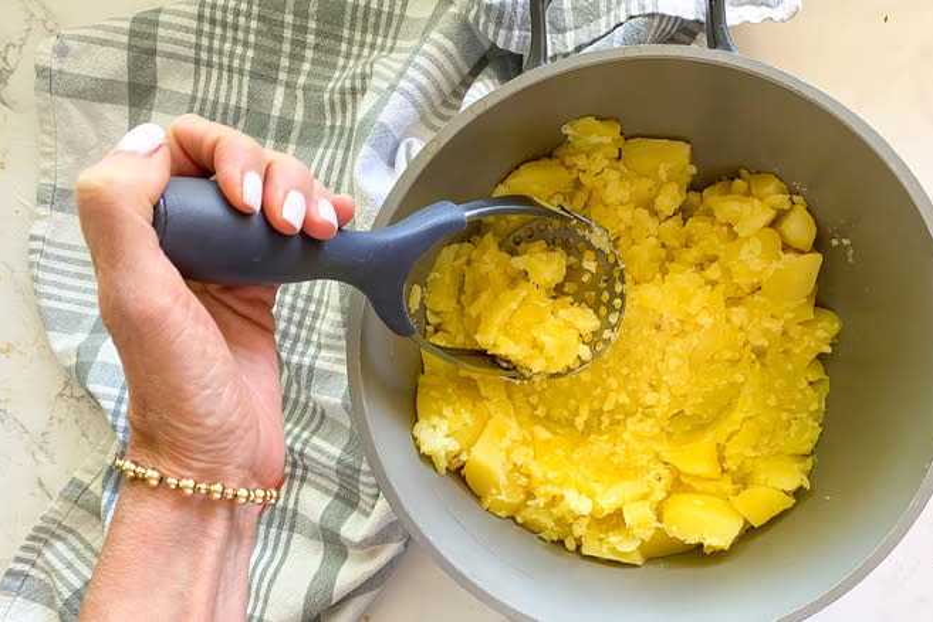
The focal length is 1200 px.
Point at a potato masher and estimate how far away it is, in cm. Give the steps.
Position in the image: (384, 259)
Opposite edges: (158, 233), (622, 284)
Span in the image = sqrt((622 - 158)^2 + (284 - 233)^2) = 467 px
Physical span: about 17.3 cm
Distance from the camera = focal length * physical span / span in the image = 1200 * 17.3 / 467 = 44.5 cm
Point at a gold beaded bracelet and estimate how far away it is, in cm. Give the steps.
Position in the image: (193, 484)
Opposite edges: (112, 467), (276, 502)
Span in the image = sqrt((276 - 112)^2 + (502 - 467)^2) = 168 px
Physical span: about 6.4 cm
Distance from the camera = focal length * physical span / span in the image = 1200 * 6.4 / 168 = 45.7 cm
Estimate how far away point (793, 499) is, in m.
0.555
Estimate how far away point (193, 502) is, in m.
0.474
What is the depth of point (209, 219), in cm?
41.6
